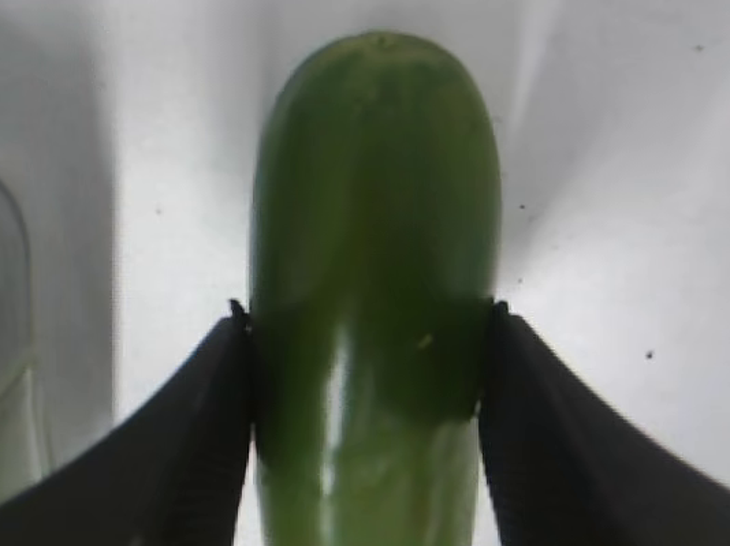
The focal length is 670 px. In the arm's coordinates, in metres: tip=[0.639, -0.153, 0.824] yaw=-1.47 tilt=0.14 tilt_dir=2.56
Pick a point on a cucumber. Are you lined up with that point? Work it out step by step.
Cucumber: at (372, 190)
Going straight down, the gripper lands at: (368, 359)
Error right in the picture ~ 0.001 m
Error up in the picture ~ 0.036 m
Picture right, in the arm's axes = (cos(yaw), sin(yaw)) = (cos(-1.47), sin(-1.47)) = (0.101, -0.995)
Picture up, in the arm's axes = (-sin(yaw), cos(yaw)) = (0.995, 0.101)
Move = error right * picture right + error up * picture up = 0.001 * (0.101, -0.995) + 0.036 * (0.995, 0.101) = (0.036, 0.003) m
New position = tip + move = (0.639, -0.153) + (0.036, 0.003) = (0.675, -0.150) m
Length of the move = sqrt(0.036**2 + 0.003**2) = 0.036 m
Lined up (within 0.02 m)? 0.036 >= 0.02, so no
